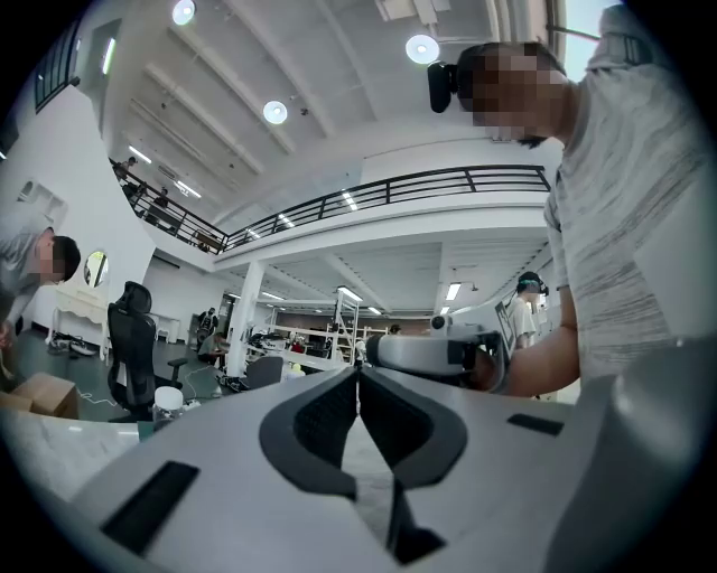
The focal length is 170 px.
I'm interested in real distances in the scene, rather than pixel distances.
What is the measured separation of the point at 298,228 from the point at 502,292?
17.248 feet

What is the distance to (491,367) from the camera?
0.487 ft

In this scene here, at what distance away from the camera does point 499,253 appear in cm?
246.9

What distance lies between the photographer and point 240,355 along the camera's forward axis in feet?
8.729

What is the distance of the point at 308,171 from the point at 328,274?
271.0 centimetres

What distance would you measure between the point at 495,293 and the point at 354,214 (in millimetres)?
4812

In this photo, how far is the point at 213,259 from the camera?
384.6cm

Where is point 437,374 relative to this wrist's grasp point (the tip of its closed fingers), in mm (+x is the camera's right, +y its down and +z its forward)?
(59, 22, 16)

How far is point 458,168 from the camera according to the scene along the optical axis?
2.119m

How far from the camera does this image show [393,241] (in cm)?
201.5

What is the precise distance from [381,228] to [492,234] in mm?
1343

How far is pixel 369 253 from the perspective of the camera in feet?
10.089

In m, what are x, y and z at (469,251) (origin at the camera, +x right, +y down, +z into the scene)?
(1.879, -0.575, 2.519)

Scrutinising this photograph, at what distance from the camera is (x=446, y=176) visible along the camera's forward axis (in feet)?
7.253

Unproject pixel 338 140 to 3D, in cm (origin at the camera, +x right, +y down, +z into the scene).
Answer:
(-51.5, -383.1, 363.1)

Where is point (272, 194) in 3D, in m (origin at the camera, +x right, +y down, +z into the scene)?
(-2.515, -2.685, 4.299)

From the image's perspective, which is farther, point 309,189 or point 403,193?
point 309,189

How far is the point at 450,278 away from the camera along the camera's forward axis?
11.339 ft

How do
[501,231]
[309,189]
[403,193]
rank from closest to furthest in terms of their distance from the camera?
1. [501,231]
2. [403,193]
3. [309,189]

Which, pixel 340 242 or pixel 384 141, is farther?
pixel 384 141

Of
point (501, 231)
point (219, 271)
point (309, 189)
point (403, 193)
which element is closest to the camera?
point (501, 231)

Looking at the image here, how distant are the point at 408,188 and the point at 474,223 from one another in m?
1.271

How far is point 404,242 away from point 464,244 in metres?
1.160

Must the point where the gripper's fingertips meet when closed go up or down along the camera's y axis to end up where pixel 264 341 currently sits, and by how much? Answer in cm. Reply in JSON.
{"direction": "down", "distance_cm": 88.2}

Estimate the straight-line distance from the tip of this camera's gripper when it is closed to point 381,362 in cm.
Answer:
1.7

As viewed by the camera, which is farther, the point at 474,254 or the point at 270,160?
the point at 270,160

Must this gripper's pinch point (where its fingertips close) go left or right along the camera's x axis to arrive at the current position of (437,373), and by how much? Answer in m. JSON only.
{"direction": "right", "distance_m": 0.058}
